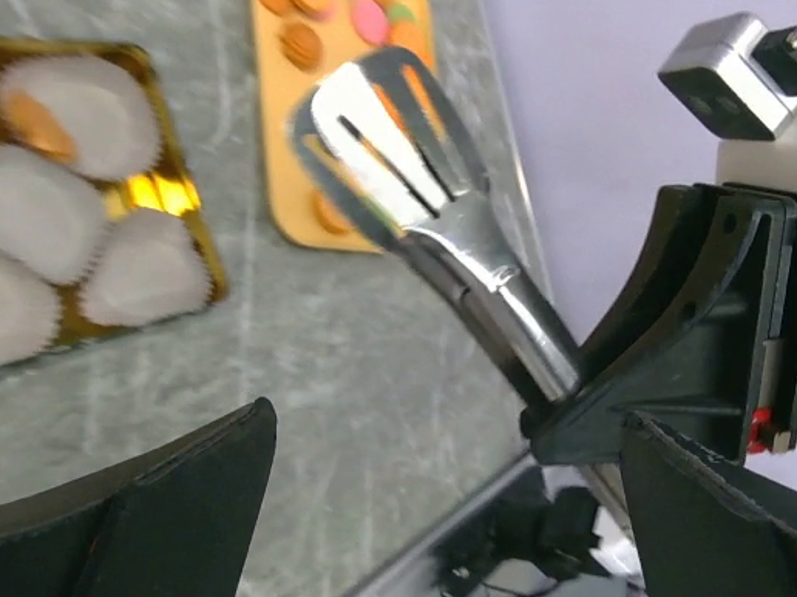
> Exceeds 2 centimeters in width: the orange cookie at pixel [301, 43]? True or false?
true
